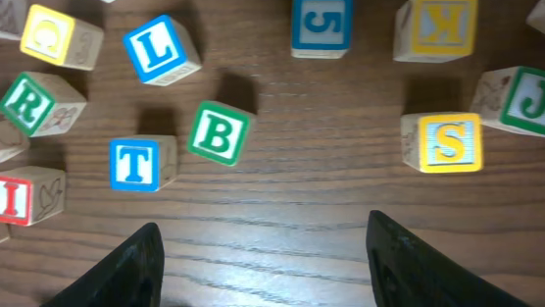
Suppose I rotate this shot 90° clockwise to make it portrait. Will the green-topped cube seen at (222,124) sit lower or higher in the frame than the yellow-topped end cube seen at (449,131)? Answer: Higher
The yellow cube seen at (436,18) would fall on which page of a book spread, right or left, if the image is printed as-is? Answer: Right
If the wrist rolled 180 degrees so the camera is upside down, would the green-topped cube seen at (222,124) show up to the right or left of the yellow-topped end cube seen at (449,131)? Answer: Right
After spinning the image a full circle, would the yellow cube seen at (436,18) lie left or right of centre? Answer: Right
